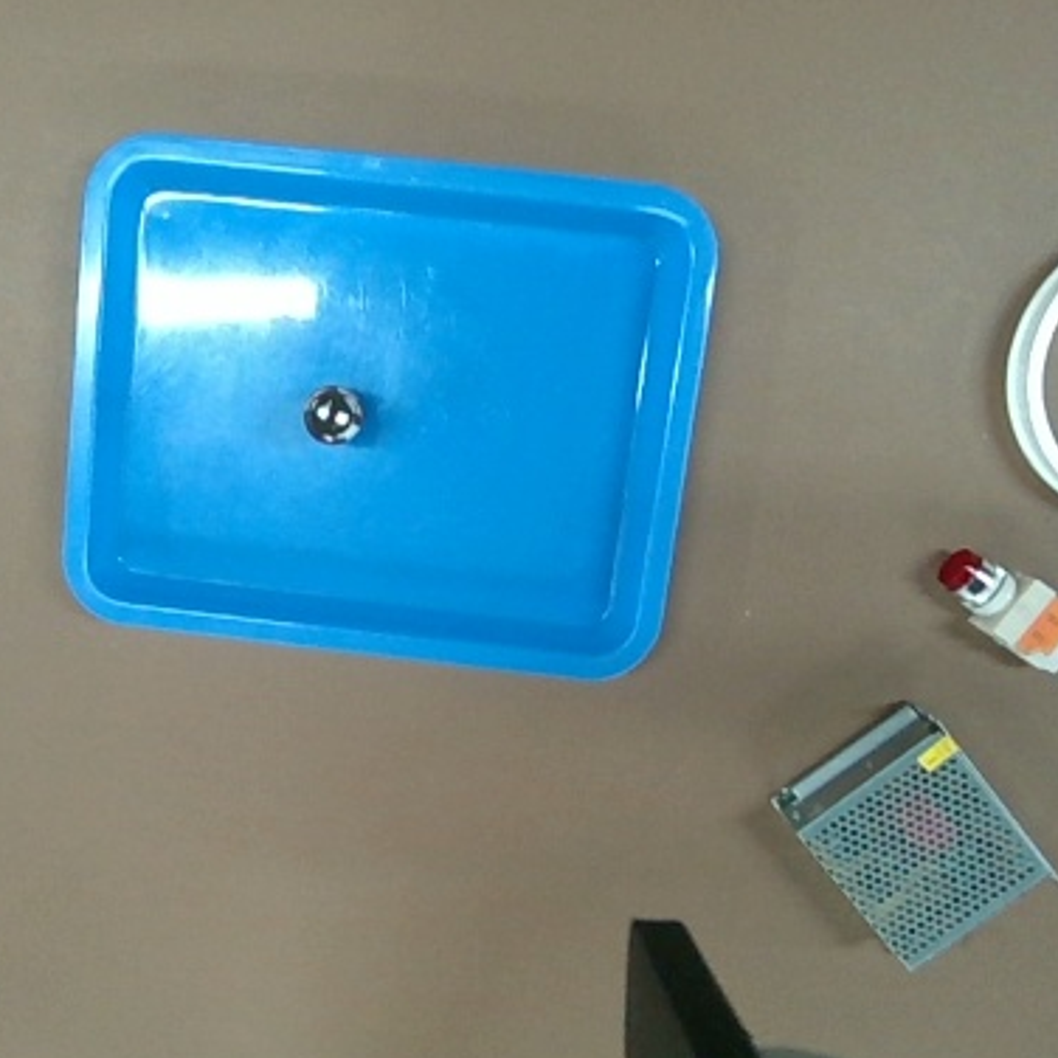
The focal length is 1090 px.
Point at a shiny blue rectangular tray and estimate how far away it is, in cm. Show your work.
Location: (113, 530)
Edge pixels: (73, 372), (691, 440)
Apparent size = sqrt((691 - 73)^2 + (440 - 372)^2) = 622 px
True size: about 33.4 cm
Depth = focal length * true size / apparent size = 1090 * 33.4 / 622 = 58.5 cm
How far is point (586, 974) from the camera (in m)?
0.659
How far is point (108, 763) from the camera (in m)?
0.650
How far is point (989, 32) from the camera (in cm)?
56.5
